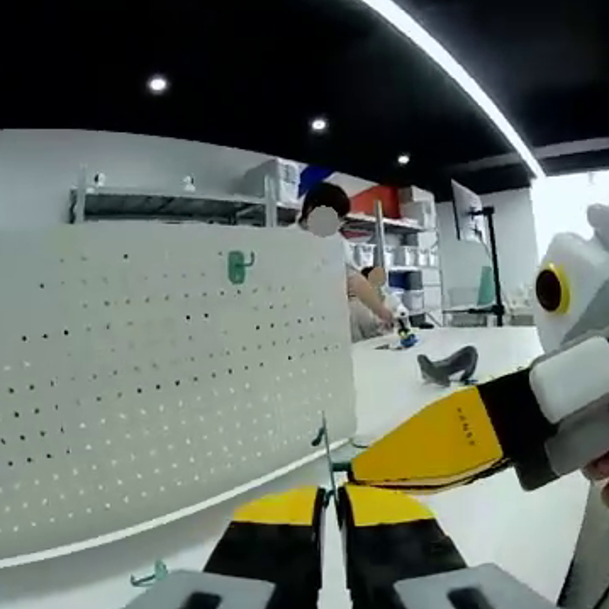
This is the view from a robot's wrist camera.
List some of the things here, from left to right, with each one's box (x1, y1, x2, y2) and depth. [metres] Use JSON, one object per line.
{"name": "metal storage shelf", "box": [71, 188, 299, 226], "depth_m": 2.010}
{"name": "white storage bin", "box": [243, 158, 300, 205], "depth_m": 3.011}
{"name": "metal storage shelf", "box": [344, 214, 426, 234], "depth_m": 3.854}
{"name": "white storage bin", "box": [399, 187, 434, 205], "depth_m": 4.873}
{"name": "white storage bin", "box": [400, 290, 424, 312], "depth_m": 4.531}
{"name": "black curved object", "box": [417, 346, 478, 387], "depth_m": 0.933}

